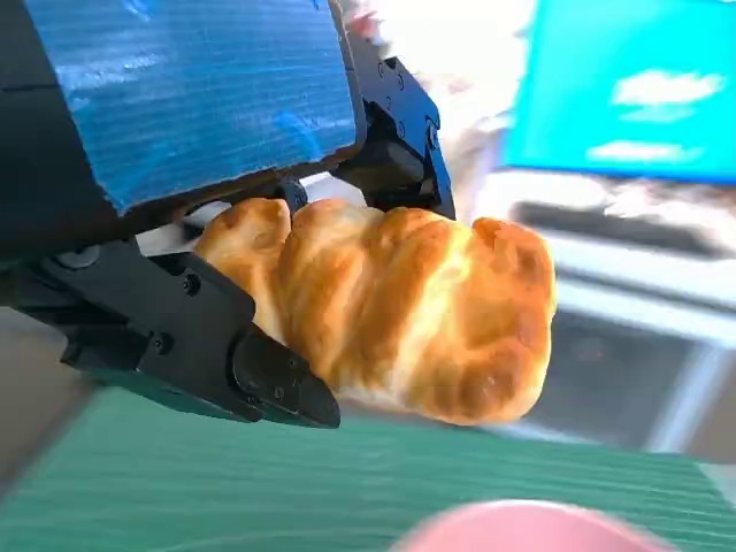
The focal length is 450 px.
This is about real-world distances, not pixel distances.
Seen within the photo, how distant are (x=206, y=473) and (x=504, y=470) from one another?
25.5 centimetres

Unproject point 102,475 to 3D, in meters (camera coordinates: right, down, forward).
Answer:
(-0.196, 0.147, 0.333)

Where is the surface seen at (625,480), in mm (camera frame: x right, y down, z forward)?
(240, 187, 415)

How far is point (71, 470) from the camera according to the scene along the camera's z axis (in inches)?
13.09

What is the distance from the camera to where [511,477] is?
396 mm

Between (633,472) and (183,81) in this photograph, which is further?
(633,472)

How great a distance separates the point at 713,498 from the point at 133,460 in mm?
507

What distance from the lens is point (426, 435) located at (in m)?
0.430

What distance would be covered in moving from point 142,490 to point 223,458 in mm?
63

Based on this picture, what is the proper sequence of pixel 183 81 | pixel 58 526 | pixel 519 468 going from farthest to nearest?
1. pixel 519 468
2. pixel 58 526
3. pixel 183 81

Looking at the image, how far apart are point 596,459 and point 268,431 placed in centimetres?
31.6

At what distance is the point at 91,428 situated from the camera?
372 mm

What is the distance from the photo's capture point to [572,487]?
39.7cm

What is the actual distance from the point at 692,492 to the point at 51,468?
1.785ft

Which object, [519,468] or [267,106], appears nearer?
[267,106]

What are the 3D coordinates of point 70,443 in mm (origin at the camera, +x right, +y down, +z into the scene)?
(-235, 131, 355)

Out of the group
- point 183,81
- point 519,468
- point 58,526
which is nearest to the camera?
point 183,81

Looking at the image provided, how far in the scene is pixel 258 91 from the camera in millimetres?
66

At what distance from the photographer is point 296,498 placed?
1.125ft

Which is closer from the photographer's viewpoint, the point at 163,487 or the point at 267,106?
the point at 267,106

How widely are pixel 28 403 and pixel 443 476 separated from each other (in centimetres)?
36.3

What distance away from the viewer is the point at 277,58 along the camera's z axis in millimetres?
68

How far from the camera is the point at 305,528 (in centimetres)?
32.0
